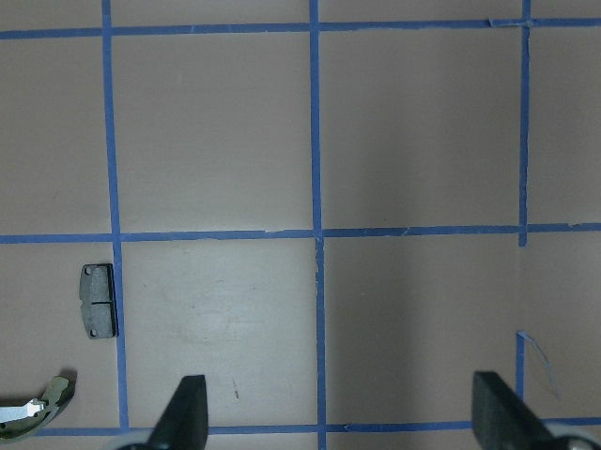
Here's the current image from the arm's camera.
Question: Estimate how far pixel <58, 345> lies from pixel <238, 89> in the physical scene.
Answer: roughly 37.4cm

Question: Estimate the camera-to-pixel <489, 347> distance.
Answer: roughly 52.3cm

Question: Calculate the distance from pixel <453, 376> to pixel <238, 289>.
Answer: roughly 27.8cm

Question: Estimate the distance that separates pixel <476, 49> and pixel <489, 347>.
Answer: roughly 35.2cm

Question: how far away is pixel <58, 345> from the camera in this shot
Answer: roughly 52.2cm

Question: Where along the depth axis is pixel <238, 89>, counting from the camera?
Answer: roughly 50.5cm

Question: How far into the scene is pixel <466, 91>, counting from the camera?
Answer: roughly 50.5cm

